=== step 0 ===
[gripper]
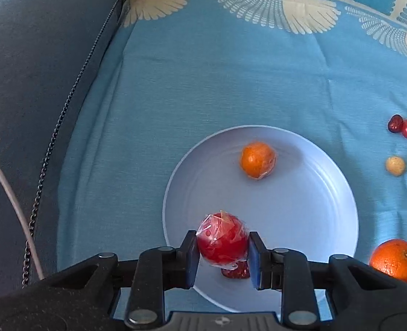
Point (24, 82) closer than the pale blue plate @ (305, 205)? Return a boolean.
true
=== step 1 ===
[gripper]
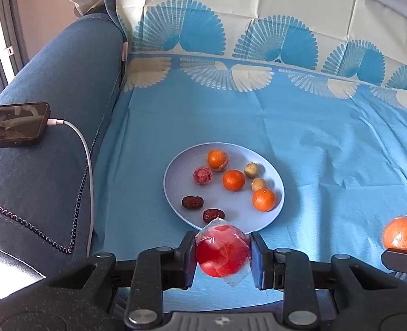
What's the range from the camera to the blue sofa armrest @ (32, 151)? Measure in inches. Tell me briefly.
11.5 in or so.
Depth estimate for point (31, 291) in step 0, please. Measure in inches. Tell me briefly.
Around 2.5 in.
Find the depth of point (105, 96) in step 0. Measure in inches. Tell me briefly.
I'd estimate 13.1 in.
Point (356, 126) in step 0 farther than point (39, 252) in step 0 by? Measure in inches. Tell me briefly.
That's about 5.1 in.
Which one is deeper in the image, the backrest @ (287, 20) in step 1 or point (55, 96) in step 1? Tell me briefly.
The backrest @ (287, 20) in step 1 is further away.
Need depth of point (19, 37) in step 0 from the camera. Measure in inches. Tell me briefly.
Around 8.3 in.
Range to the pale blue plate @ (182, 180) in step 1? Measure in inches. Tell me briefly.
Approximately 18.0 in.
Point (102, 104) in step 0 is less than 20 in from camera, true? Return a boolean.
true
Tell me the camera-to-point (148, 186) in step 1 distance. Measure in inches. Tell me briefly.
Roughly 17.5 in.
